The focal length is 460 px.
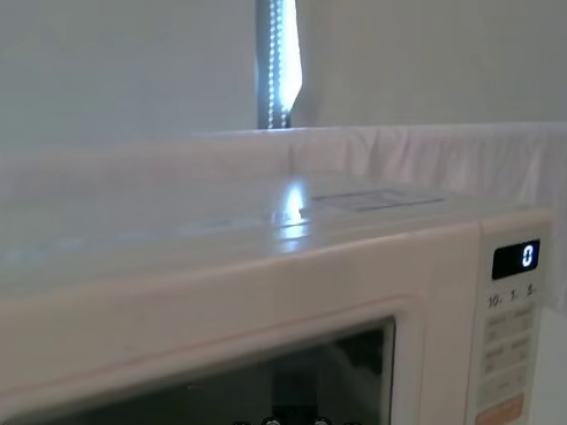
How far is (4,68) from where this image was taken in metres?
0.66

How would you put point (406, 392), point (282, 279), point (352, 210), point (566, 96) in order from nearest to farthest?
point (282, 279)
point (406, 392)
point (352, 210)
point (566, 96)

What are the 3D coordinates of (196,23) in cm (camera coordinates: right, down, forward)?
(-14.8, -32.1, 77.3)

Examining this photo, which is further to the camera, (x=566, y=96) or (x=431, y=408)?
(x=566, y=96)

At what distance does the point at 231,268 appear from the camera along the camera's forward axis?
225 mm

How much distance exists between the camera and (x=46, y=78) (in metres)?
0.68

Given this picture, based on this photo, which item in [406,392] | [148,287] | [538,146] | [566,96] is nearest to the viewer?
[148,287]

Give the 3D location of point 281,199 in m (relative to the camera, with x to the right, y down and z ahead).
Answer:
(-0.002, -0.011, 0.400)

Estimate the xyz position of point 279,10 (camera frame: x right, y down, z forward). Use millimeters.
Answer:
(-8, -363, 825)

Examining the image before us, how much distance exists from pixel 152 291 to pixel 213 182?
331 mm

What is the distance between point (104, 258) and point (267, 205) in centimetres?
16.7

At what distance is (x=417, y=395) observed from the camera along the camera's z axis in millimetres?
311

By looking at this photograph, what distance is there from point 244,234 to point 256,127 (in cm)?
60.1

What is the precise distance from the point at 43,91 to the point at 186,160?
0.31 metres

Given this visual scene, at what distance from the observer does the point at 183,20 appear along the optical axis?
0.76 m

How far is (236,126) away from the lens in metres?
0.84

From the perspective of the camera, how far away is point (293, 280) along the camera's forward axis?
0.788 feet

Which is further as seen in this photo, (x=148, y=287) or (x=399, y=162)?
(x=399, y=162)

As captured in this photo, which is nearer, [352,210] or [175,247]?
[175,247]

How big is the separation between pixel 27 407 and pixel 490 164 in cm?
79.0

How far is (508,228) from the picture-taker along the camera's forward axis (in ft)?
1.07

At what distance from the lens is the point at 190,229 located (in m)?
0.29

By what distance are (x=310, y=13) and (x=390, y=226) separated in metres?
0.67
